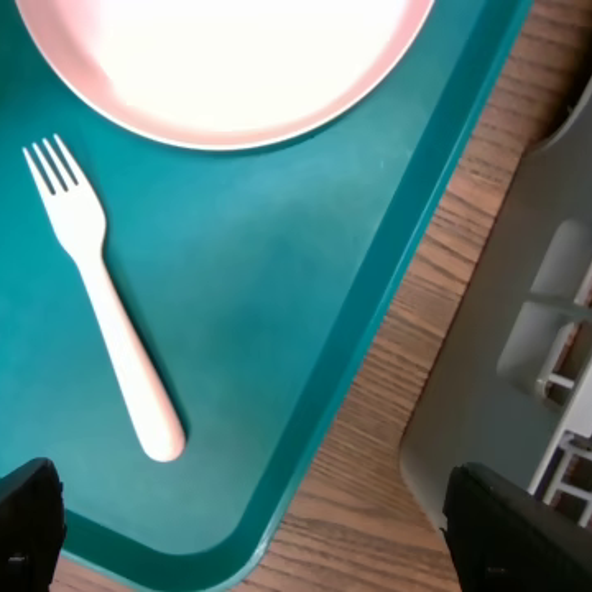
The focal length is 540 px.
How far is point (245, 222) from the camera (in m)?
0.249
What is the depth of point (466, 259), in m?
0.248
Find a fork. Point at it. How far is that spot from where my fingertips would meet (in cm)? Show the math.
Where the fingertips would meet: at (252, 489), depth ≈ 9.5 cm
Fork: at (73, 211), depth ≈ 24.8 cm
Ahead = object depth − fingertip depth = 24.8 − 9.5 = 15.3 cm
Right of the fingertips ≈ -8.3 cm
Down from the fingertips ≈ -7.3 cm
Straight-line distance = √(ahead² + right² + down²) = √(15.3² + (-8.3)² + (-7.3)²) = 18.9 cm
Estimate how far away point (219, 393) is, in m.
0.259
